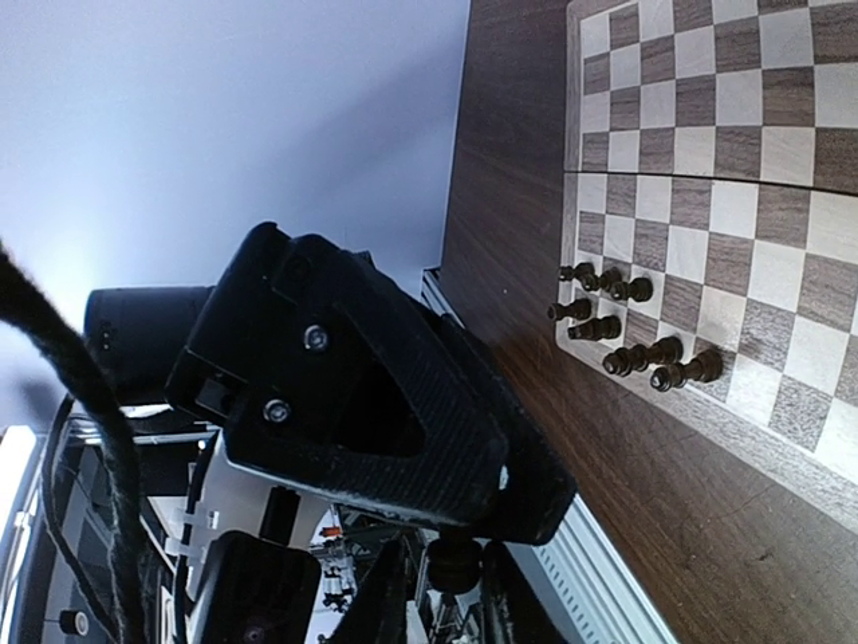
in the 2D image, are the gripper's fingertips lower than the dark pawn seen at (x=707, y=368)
Yes.
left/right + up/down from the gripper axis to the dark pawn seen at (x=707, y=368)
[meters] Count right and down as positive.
+0.142, +0.023
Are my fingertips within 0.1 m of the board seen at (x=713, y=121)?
No.
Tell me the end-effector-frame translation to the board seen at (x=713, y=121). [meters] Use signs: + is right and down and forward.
+0.148, -0.104, +0.162
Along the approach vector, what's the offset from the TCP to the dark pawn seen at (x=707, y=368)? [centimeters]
12.1
